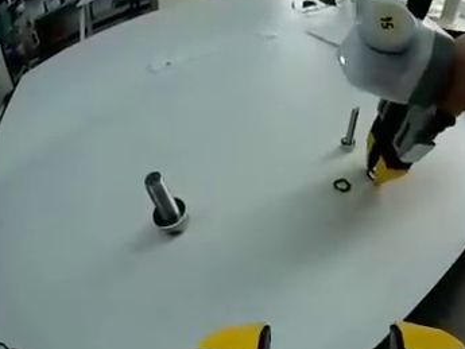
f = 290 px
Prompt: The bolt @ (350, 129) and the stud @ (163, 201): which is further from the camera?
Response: The bolt, I'd say.

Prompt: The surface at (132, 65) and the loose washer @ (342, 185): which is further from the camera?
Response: The surface at (132, 65), I'd say.

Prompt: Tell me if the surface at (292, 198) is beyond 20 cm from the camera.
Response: Yes

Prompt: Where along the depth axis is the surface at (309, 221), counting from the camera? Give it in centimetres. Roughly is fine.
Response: 27 cm.

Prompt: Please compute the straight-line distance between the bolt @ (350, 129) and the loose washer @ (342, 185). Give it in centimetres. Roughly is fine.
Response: I get 7 cm.

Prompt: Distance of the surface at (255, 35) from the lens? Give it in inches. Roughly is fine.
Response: Its depth is about 25 in.

